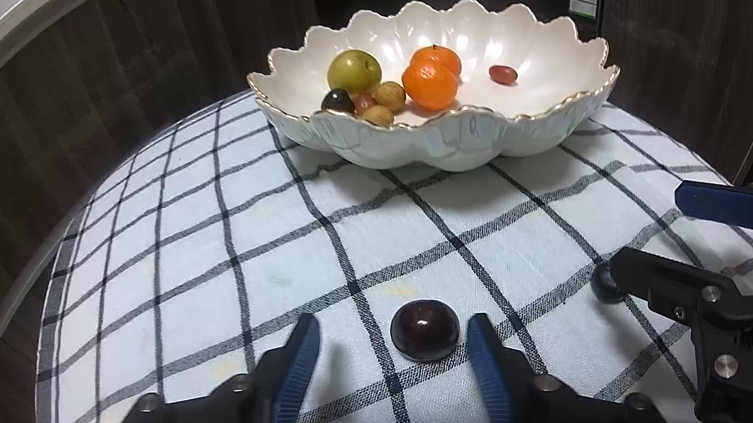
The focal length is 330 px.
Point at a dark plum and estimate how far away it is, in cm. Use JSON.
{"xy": [424, 330], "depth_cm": 12.4}
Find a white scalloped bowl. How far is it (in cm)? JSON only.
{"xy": [450, 144], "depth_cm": 15.3}
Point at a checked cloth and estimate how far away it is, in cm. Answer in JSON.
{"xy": [192, 246], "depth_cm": 19.9}
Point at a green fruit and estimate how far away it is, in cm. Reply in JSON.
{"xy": [354, 68], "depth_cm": 25.3}
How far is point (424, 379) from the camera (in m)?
0.129
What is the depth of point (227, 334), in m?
0.154
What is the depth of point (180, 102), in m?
0.508
